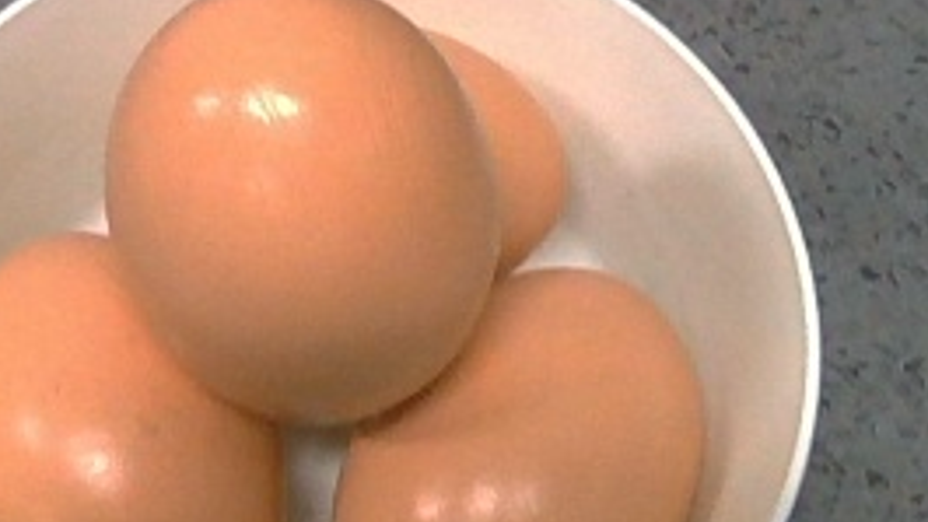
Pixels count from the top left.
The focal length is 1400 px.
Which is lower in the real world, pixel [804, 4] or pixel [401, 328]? Pixel [804, 4].
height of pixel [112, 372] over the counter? Approx. 1.7 inches.
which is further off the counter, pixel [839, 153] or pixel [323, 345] Pixel [323, 345].
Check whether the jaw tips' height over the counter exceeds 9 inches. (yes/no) No.
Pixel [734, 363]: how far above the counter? Approx. 1.4 inches.
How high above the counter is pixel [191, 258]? Approx. 2.7 inches.
